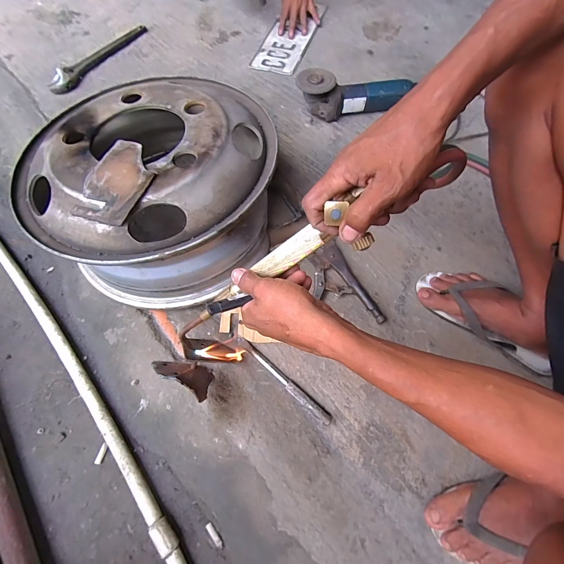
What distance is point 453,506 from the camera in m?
0.412

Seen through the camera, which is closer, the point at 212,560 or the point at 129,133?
the point at 212,560

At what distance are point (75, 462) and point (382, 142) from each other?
0.614 metres

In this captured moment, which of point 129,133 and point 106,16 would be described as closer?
point 129,133

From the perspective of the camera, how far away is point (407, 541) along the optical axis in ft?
1.394

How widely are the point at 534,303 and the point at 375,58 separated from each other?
2.802ft

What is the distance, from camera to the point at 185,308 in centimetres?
57.2

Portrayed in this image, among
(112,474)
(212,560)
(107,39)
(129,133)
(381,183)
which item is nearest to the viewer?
(381,183)

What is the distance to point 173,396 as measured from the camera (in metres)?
0.496

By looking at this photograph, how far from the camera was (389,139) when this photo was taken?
247 millimetres

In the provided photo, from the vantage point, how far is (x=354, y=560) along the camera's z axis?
15.90 inches

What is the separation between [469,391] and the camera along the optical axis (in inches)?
10.30

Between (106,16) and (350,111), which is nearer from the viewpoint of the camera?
(350,111)

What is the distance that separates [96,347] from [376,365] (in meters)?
0.508

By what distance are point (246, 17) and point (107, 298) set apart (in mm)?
1079

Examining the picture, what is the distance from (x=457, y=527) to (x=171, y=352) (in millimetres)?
490

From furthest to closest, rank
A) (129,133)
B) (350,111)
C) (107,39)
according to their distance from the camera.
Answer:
1. (107,39)
2. (350,111)
3. (129,133)

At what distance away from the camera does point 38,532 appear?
44.2 centimetres

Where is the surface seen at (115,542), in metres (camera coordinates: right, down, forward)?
(-0.234, 0.368, 0.431)

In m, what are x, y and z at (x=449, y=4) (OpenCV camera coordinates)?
(0.561, -0.930, 1.026)

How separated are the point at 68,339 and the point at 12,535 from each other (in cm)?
28.0

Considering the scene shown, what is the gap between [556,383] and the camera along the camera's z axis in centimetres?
36.7

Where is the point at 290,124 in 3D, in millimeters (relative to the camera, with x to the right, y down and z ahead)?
(23, -417, 808)
